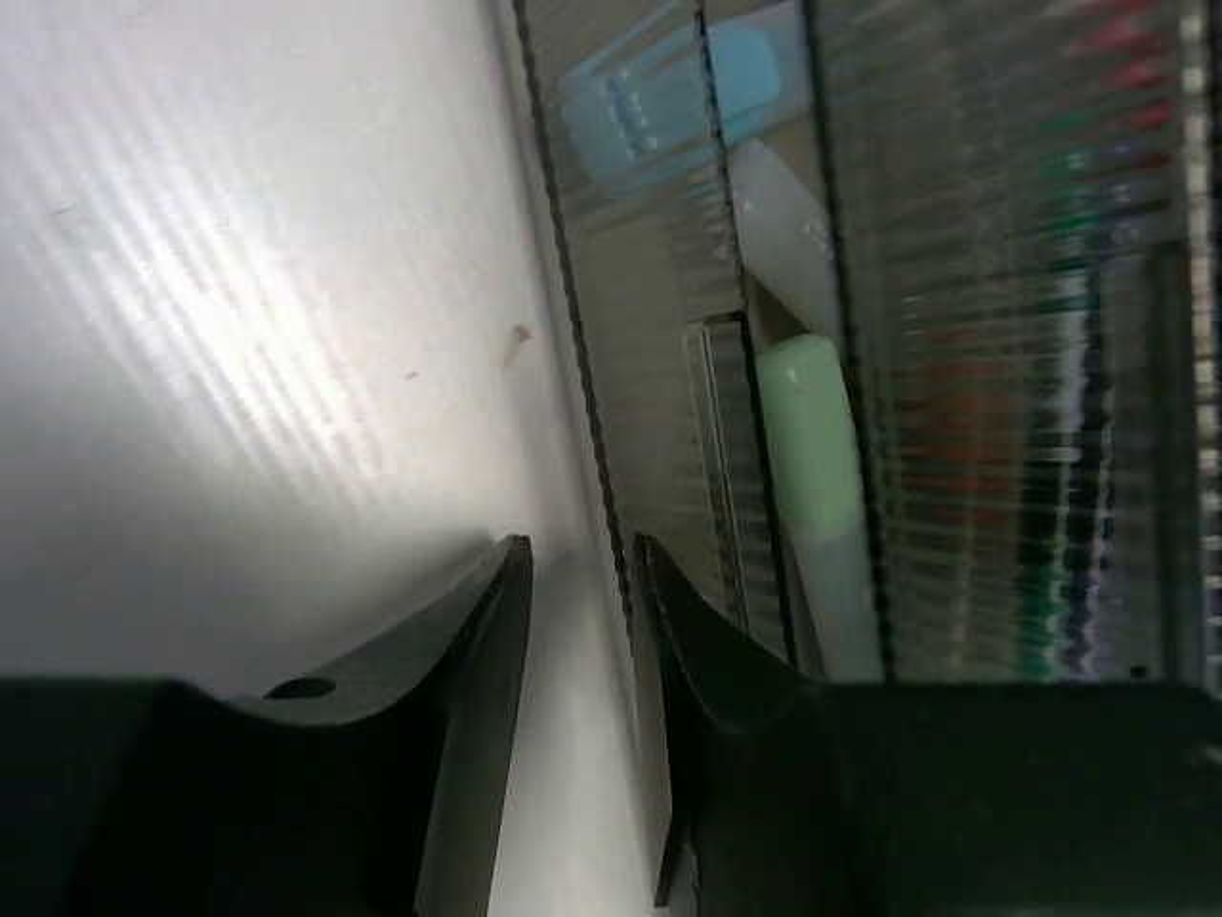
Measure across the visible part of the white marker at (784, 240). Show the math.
Physical span ≈ 2.7 cm
Edge pixels: (769, 146), (798, 322)
Span in pixels = √((798 − 769)² + (322 − 146)²) = 178 px
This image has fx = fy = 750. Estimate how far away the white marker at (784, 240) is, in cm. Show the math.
Distance from the camera = focal length × physical span / span in pixels = 750 × 2.7 / 178 = 11.4 cm
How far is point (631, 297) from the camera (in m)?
0.138
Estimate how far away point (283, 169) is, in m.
0.129
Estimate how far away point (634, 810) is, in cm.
17.9
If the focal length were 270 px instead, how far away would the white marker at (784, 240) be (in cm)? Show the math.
Distance from the camera = focal length × physical span / span in pixels = 270 × 2.7 / 178 = 4.1 cm
